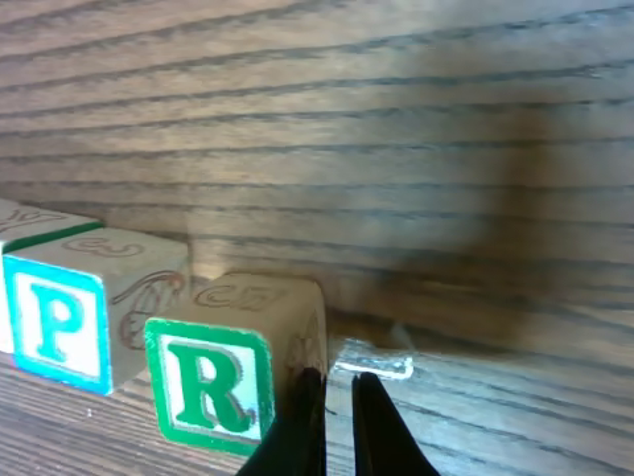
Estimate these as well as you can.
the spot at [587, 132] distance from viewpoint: 8.1 centimetres
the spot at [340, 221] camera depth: 10.4 centimetres
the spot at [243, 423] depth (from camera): 8.8 centimetres
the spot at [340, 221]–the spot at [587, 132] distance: 5.6 centimetres
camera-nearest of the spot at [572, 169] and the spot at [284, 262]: the spot at [572, 169]
